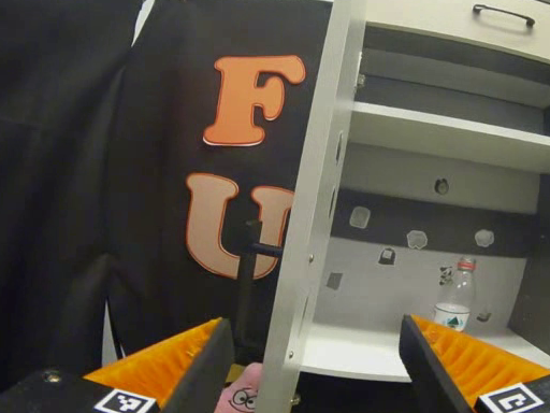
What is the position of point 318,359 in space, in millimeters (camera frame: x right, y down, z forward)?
(63, 290, 515)

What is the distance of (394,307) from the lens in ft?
2.285

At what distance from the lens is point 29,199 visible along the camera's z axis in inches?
27.22

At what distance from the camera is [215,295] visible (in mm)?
907

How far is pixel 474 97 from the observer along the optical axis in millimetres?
629

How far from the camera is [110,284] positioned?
94.0 cm

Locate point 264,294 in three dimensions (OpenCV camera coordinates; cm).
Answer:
(-3.1, 26.5, 88.9)

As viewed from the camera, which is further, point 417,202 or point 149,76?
point 149,76

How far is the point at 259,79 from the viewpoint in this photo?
871 mm

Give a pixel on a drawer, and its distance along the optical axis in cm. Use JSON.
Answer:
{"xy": [489, 20], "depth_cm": 39.2}

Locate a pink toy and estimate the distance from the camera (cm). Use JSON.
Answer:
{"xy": [240, 402], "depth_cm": 55.1}

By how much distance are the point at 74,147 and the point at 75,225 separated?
9.14 inches

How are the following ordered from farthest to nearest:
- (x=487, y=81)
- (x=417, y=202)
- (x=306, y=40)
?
1. (x=306, y=40)
2. (x=417, y=202)
3. (x=487, y=81)

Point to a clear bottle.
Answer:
(456, 296)

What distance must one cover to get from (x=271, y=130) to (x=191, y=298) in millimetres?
566

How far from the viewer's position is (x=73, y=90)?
75.6 cm

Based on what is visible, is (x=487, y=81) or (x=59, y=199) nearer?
(x=487, y=81)

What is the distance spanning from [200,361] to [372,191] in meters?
0.634

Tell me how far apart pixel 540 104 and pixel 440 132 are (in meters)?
0.368

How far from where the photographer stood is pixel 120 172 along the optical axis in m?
0.927
